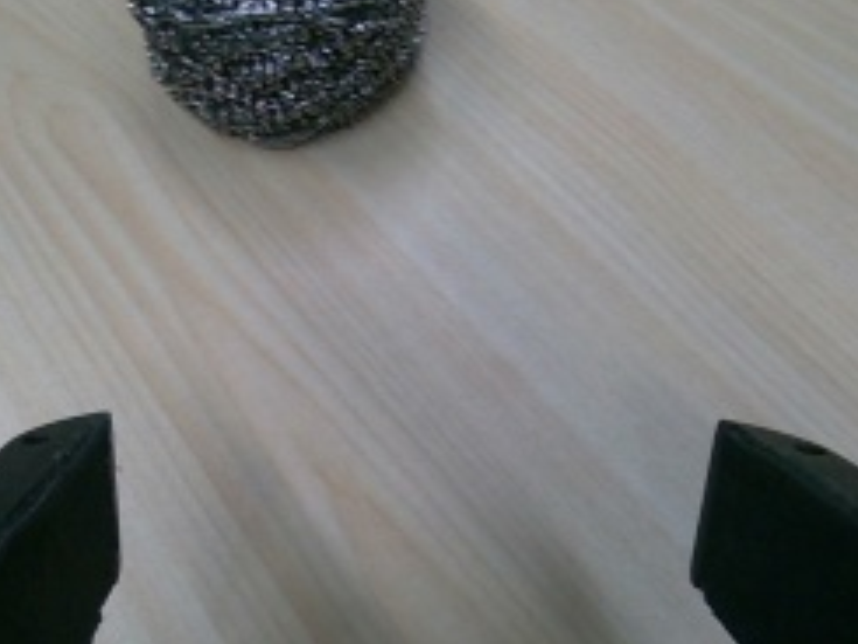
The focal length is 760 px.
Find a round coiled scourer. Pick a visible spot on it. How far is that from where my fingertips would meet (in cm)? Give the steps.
Where the fingertips would meet: pixel (391, 442), depth: about 11.2 cm
Round coiled scourer: pixel (278, 54), depth: about 13.6 cm
Ahead = object depth - fingertip depth = 13.6 - 11.2 = 2.4 cm
Right of the fingertips: about -1.8 cm
Down from the fingertips: about -6.8 cm
Total distance = sqrt(ahead^2 + right^2 + down^2) = sqrt(2.4^2 + (-1.8)^2 + (-6.8)^2) = 7.4 cm
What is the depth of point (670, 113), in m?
0.155
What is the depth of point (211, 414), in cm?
14.2
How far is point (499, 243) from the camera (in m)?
0.149
